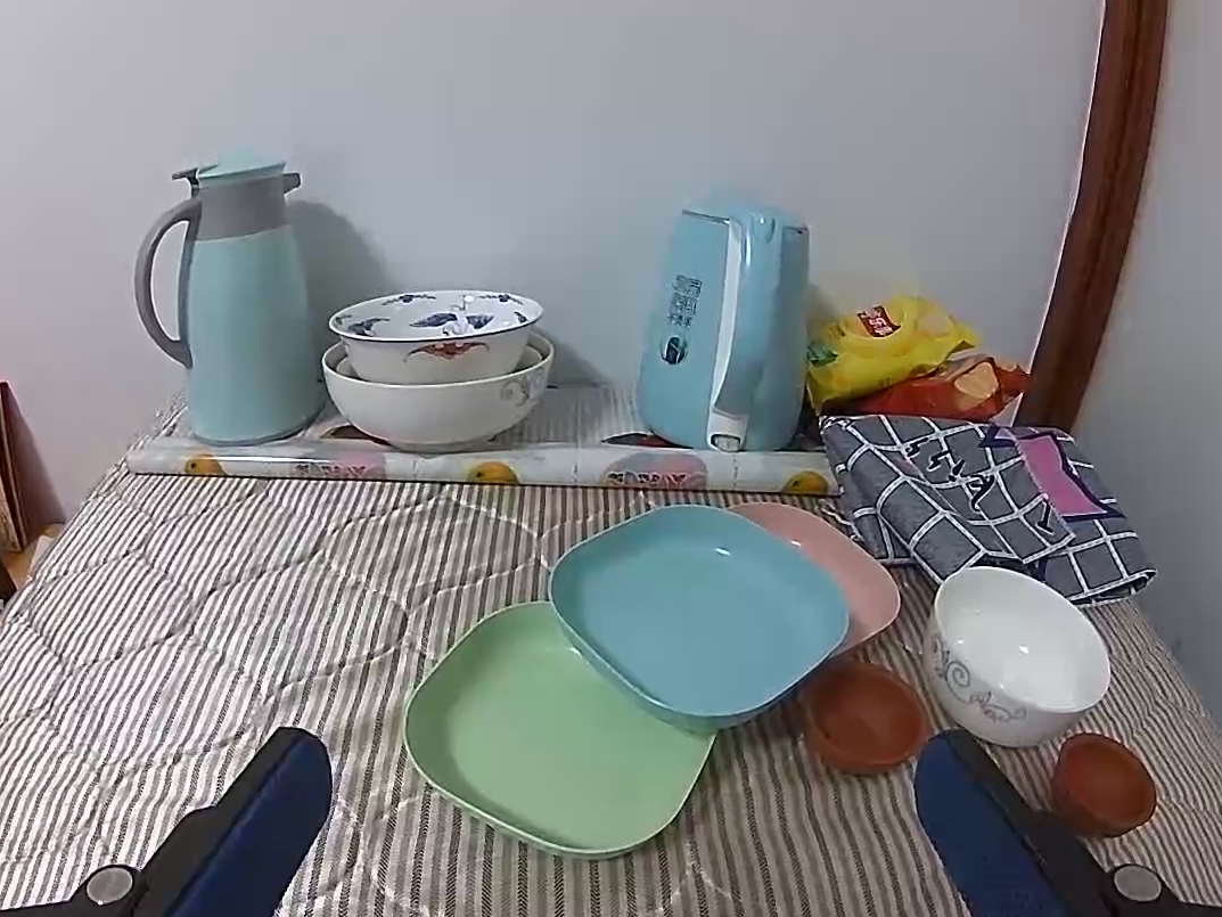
Which object, the blue plate at (695, 615) or the blue kettle, has more distance to the camera?

The blue kettle

Before I do anything, I need to know how wide the blue kettle is.

0.133 m

Pick the nearer of the teal flask and the white bowl.

The white bowl

Could you check which is nearer to the camera, the checked folded cloth or the green plate at (524, 758)?

The green plate

Compute the norm of the vector from the checked folded cloth at (991, 496) to the blue kettle at (729, 336).

0.247 m

